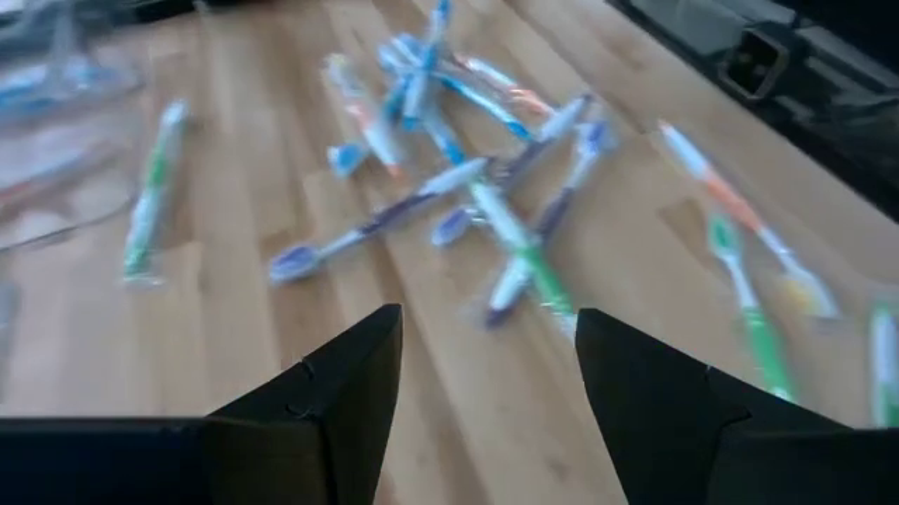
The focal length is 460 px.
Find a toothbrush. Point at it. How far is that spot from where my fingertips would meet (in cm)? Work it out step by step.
Where the fingertips would meet: pixel (494, 335), depth ~ 11.0 cm
Toothbrush: pixel (809, 289), depth ~ 27.0 cm
Ahead = object depth - fingertip depth = 27.0 - 11.0 = 16.0 cm
Right of the fingertips ~ 20.4 cm
Down from the fingertips ~ 0.1 cm
Total distance = sqrt(ahead**2 + right**2 + down**2) = sqrt(16.0**2 + 20.4**2 + 0.1**2) = 25.9 cm
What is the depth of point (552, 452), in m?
0.23
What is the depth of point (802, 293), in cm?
26.9
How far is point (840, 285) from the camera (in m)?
0.27
